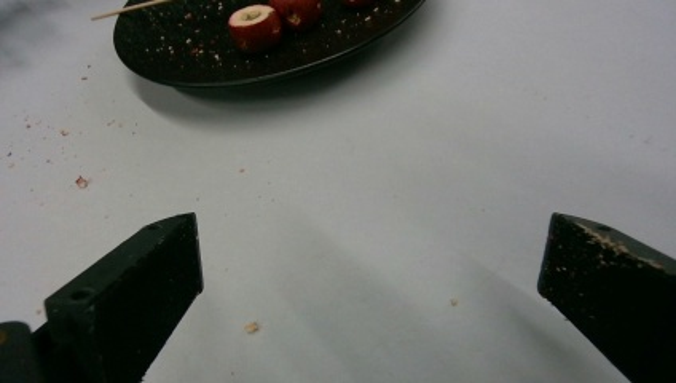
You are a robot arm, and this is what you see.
Pixel column 518, row 217 and pixel column 377, row 112: which is further from the camera? pixel column 377, row 112
Who's farther from the camera here, pixel column 322, row 302 or pixel column 356, row 155? pixel column 356, row 155
Of the two, pixel column 354, row 361 and pixel column 62, row 110, which one is farther back? pixel column 62, row 110
Please report the distance between the lens and pixel column 174, row 177. 6.6 in
